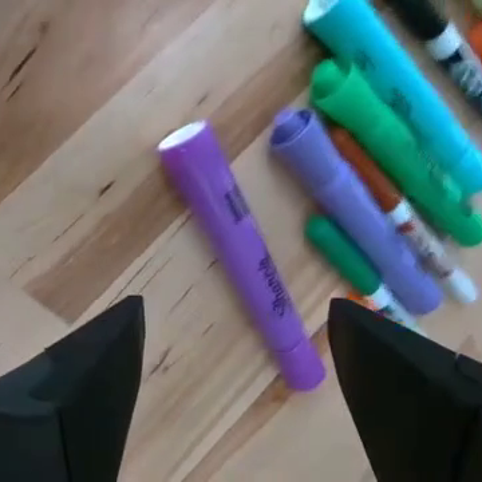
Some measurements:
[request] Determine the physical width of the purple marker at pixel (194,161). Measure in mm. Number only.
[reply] 17
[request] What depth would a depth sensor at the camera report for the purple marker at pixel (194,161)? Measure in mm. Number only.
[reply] 137
